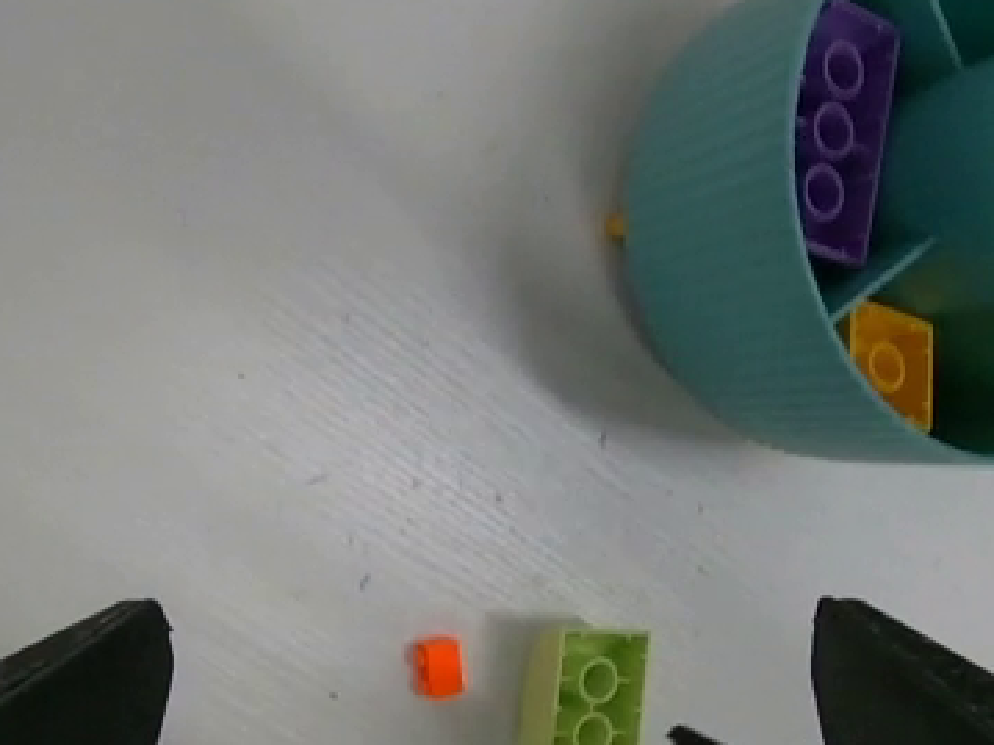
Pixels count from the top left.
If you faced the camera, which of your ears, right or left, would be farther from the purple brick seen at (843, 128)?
right
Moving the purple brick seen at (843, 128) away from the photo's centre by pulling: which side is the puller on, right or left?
right
